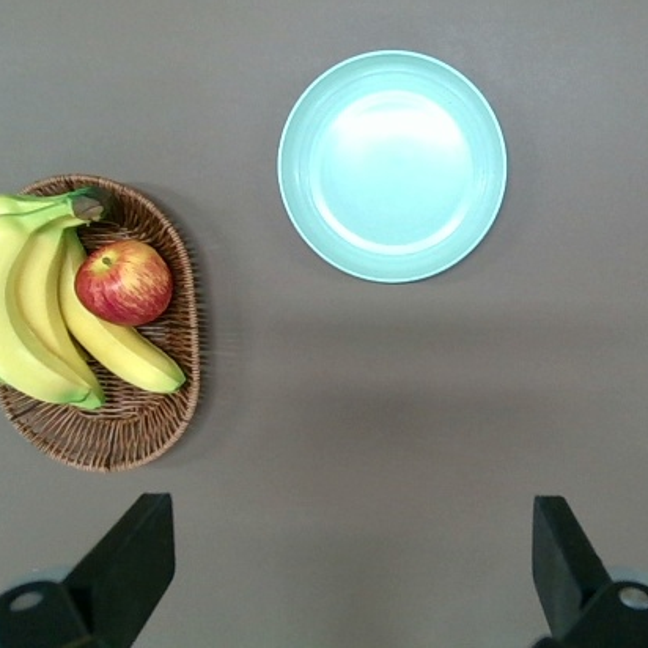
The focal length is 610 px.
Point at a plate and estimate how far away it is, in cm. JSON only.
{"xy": [393, 156], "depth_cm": 54.0}
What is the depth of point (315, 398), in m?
0.585
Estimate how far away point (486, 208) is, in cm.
53.1
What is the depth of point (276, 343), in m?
0.579
